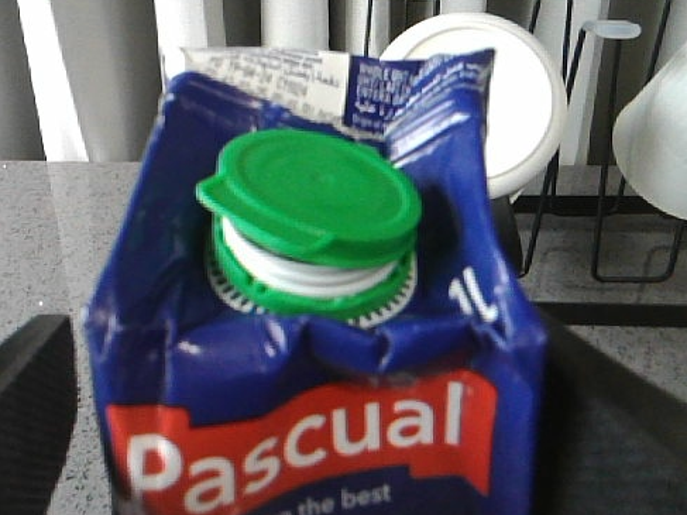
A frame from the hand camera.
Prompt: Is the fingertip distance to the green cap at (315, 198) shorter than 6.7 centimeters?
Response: yep

